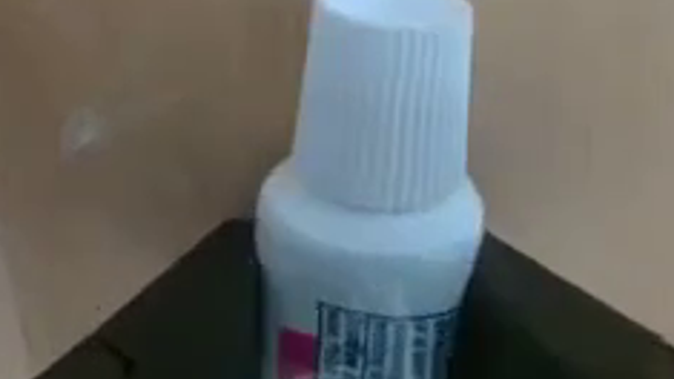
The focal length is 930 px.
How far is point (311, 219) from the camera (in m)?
0.088
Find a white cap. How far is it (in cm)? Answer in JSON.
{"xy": [382, 107], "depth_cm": 8.5}
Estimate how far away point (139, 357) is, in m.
0.070
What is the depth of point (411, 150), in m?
0.087
